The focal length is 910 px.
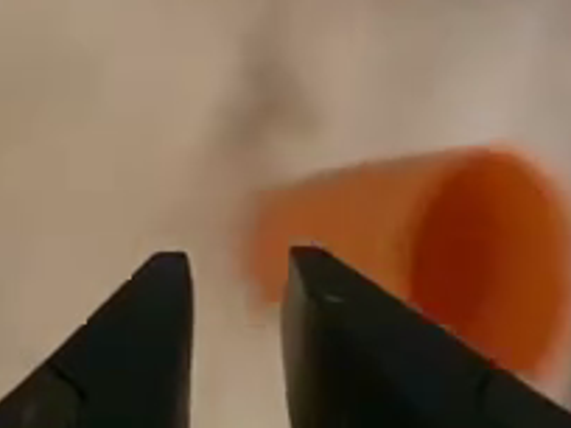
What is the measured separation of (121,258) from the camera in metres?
0.324

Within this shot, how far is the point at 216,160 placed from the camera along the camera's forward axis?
345mm

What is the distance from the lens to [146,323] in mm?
80

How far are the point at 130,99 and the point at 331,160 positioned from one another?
9.3 cm

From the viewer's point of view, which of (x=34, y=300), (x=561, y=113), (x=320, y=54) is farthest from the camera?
(x=561, y=113)

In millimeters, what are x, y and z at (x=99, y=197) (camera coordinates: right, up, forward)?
(-67, 6, 318)

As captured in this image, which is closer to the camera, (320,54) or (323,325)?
(323,325)

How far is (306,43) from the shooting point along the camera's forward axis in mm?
366

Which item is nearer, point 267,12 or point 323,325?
point 323,325

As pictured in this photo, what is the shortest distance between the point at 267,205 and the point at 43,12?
0.378ft

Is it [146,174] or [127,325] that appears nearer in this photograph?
[127,325]

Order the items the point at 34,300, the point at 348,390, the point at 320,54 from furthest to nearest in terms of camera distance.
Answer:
the point at 320,54, the point at 34,300, the point at 348,390

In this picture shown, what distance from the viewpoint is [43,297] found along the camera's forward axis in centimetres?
30.7

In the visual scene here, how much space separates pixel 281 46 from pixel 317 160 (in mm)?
49

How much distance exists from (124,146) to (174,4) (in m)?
0.057

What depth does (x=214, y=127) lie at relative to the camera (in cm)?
34.3

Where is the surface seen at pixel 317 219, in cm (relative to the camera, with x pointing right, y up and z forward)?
(0.9, -0.1, 30.8)

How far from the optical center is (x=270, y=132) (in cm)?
35.9

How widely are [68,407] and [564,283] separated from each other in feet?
0.857

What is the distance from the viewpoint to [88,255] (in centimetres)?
31.6

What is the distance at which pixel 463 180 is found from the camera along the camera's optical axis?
0.298 meters

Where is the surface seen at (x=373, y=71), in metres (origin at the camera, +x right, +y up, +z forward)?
(0.036, 0.060, 0.386)

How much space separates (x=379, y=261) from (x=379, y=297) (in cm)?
17.8
